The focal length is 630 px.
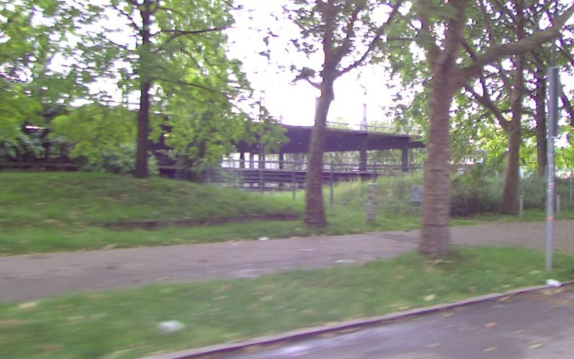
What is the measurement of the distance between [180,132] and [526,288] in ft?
71.7

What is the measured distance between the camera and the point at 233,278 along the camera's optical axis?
9.07 metres

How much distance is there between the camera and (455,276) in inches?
396

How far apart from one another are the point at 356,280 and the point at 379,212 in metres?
13.3

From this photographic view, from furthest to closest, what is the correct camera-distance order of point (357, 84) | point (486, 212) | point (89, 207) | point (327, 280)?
point (357, 84)
point (486, 212)
point (89, 207)
point (327, 280)

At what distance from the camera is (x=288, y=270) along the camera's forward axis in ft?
32.8

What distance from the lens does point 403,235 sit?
16.4 metres

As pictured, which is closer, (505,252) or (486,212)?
(505,252)

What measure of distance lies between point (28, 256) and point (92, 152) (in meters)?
16.8

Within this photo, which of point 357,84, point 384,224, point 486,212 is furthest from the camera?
point 357,84

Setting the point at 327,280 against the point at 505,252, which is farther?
the point at 505,252

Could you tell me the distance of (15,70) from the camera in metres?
31.9

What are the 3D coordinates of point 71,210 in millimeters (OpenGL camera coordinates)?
(-5644, -777, -16519)

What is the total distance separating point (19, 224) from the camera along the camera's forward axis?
14.5m

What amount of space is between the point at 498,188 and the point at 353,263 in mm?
17207

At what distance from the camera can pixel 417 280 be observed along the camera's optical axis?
9.69 m

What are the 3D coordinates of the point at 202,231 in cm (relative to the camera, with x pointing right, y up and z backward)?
(-198, -118, -1471)

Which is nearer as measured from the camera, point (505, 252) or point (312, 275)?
point (312, 275)

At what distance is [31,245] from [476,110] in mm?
36424

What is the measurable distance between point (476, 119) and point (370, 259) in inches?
1299

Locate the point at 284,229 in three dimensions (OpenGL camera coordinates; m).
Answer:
(-0.06, -1.23, -16.13)

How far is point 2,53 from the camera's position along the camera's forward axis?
25227 mm

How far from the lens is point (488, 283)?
31.5 feet
